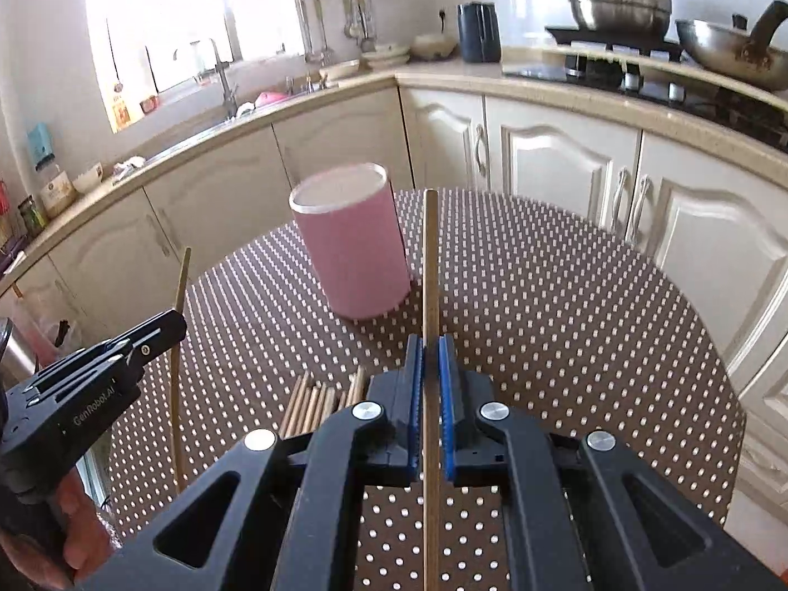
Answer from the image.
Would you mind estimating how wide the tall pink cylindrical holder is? 0.078 metres
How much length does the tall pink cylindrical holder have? 0.135 metres
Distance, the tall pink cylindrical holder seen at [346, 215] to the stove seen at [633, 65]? 0.705 metres
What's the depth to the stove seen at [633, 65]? 0.558 metres
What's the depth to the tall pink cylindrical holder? 0.239 metres
